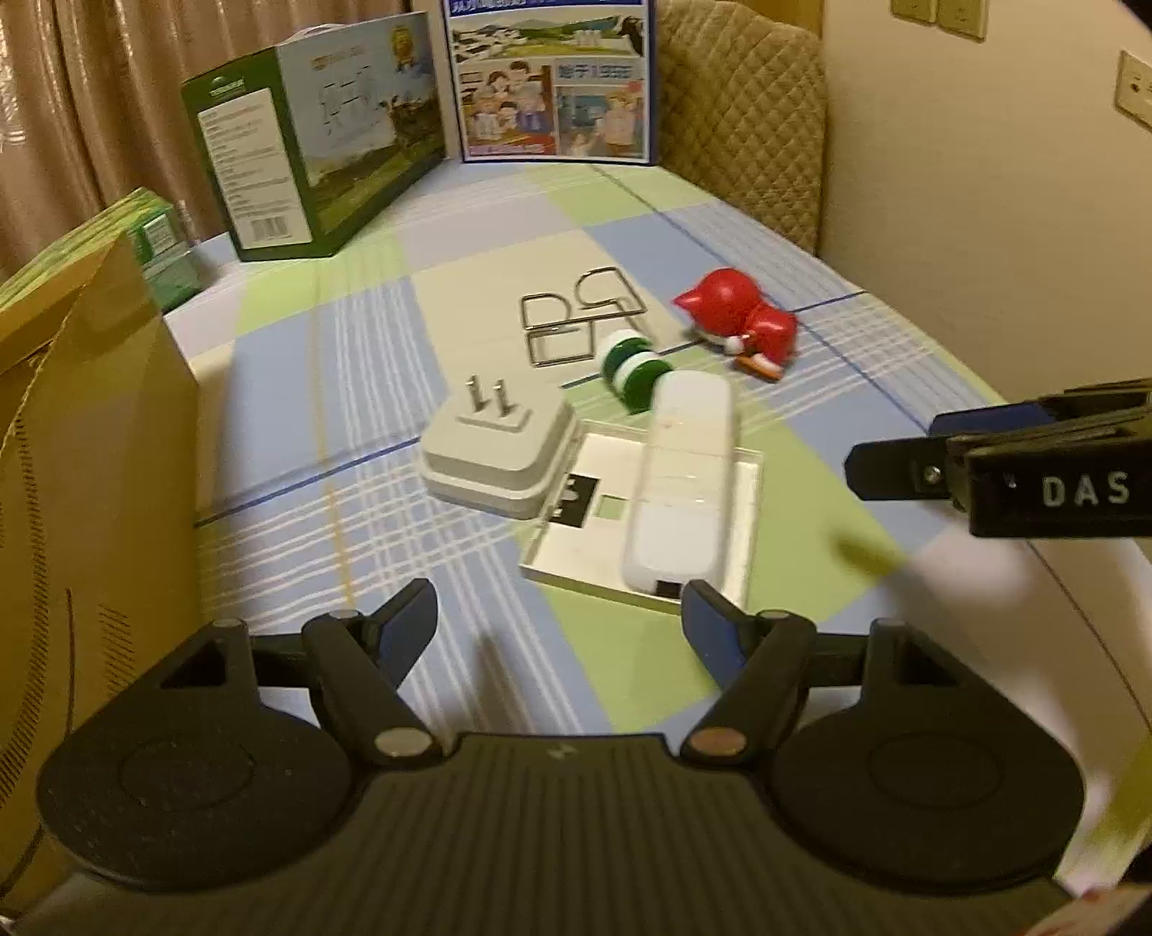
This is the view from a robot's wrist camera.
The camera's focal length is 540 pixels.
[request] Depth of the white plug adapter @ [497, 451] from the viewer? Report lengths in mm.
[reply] Maybe 227 mm.
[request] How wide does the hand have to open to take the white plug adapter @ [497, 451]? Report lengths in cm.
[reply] It measures about 6.3 cm.
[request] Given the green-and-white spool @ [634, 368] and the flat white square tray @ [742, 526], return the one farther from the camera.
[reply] the green-and-white spool
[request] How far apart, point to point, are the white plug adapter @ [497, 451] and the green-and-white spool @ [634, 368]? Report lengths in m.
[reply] About 0.082 m, straight-line.
